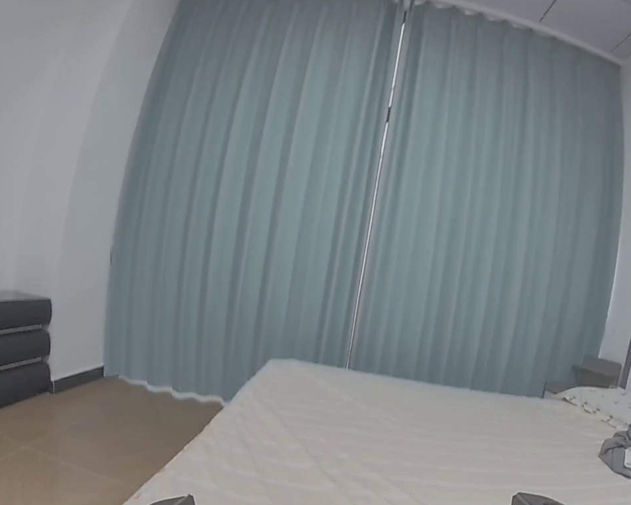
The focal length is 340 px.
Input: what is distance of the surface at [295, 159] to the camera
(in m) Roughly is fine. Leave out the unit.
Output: 2.1
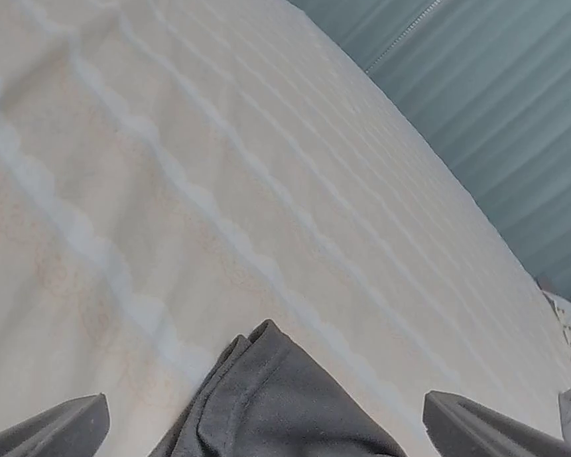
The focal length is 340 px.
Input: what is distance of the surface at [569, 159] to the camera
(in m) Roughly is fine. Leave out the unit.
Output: 1.3
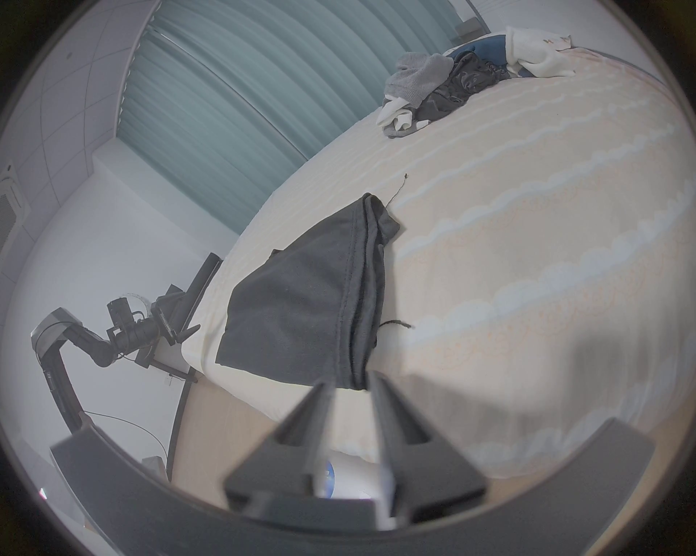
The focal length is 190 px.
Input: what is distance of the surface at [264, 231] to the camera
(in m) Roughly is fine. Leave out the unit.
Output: 0.7
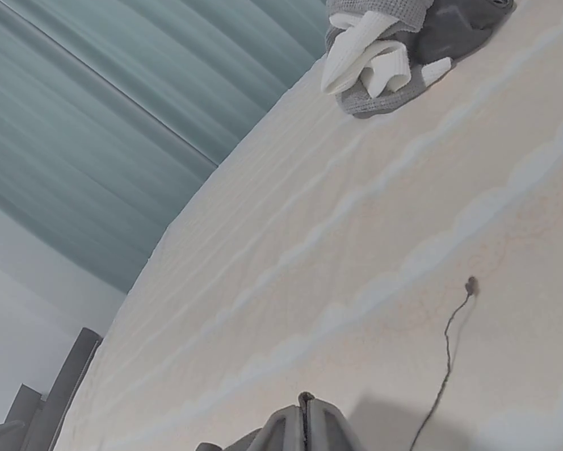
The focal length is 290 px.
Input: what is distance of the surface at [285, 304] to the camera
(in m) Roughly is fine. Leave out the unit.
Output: 0.2
